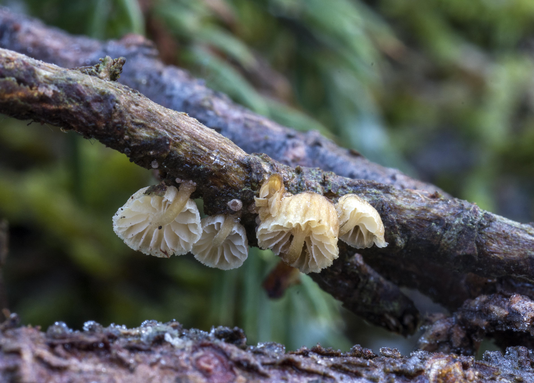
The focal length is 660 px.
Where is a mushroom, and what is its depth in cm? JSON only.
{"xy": [160, 220], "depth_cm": 5.1}
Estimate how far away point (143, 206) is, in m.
0.05
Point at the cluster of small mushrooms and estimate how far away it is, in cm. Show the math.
Position in the image: (226, 236)
Opposite edges: (113, 223), (382, 229)
Apparent size = √((382 − 113)² + (229 − 223)²) = 269 px
Real size ≈ 2.1 cm
Distance from the camera = focal length × real size ÷ apparent size = 660 × 2.1 ÷ 269 = 5.2 cm
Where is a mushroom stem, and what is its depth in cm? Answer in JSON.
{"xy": [176, 204], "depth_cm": 5.0}
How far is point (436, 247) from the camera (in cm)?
5.5
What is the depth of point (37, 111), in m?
0.04
